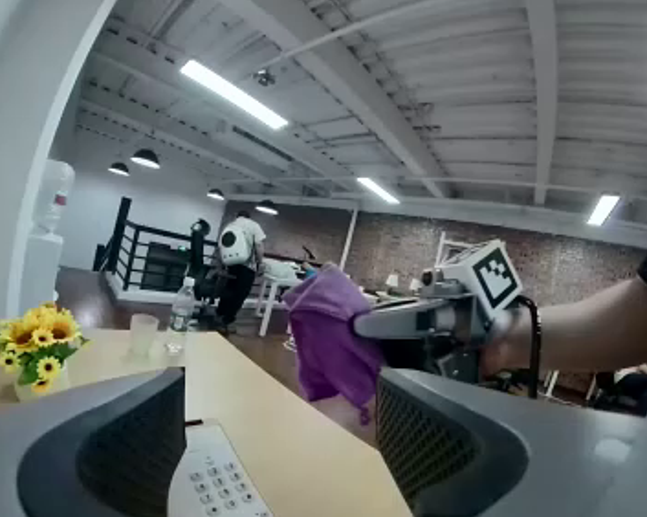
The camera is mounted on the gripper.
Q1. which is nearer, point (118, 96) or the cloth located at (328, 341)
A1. the cloth located at (328, 341)

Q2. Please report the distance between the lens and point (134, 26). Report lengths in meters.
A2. about 1.920 meters

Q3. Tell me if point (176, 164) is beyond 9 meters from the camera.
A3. no

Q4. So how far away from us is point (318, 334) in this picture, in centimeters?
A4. about 28.6 centimeters

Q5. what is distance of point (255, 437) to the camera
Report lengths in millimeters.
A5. about 516 millimeters

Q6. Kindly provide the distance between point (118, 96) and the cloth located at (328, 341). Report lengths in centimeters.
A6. about 548.9 centimeters

